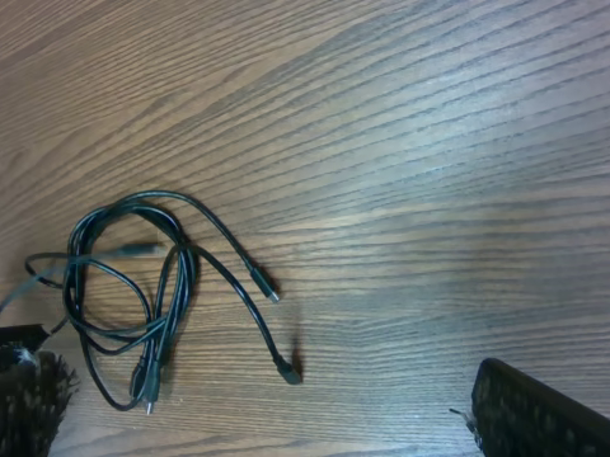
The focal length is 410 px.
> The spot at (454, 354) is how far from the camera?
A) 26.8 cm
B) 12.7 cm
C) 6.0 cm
A
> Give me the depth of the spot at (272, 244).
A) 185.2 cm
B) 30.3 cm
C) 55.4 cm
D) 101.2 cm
B
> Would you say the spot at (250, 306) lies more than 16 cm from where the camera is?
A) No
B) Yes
B
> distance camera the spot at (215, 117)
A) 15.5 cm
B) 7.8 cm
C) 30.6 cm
C
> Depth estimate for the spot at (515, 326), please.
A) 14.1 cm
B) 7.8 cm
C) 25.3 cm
C
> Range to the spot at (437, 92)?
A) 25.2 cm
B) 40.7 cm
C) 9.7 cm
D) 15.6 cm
A
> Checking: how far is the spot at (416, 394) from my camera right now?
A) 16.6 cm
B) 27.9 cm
B
